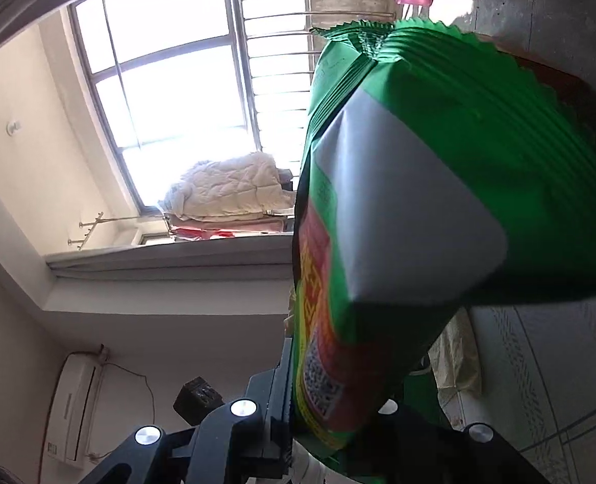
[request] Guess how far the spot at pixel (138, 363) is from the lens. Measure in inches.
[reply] About 78.1 in.
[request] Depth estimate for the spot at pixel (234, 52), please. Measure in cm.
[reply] 191.6 cm, roughly.
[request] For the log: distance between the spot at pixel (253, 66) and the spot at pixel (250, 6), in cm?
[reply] Around 46.9 cm, point to point.
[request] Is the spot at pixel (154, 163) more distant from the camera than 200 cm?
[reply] Yes.
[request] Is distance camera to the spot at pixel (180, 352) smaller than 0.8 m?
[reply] No.
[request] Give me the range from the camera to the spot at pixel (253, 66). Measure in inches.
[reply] Somewhere near 78.7 in.
